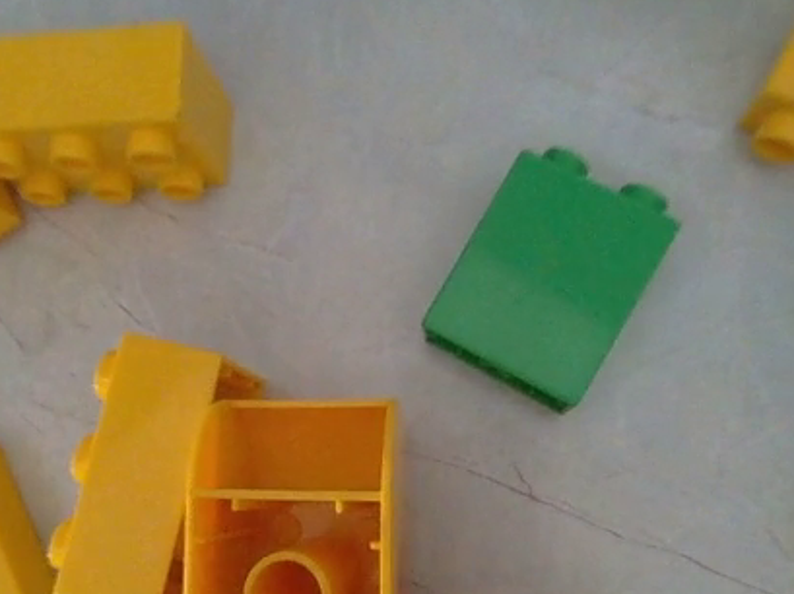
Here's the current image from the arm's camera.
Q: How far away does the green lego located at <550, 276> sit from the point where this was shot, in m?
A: It's roughly 0.137m from the lens.
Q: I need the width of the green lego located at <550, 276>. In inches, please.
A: 1.2in
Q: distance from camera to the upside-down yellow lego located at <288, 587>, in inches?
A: Close to 4.8in.
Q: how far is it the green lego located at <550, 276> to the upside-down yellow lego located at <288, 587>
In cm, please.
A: Close to 7.1cm.
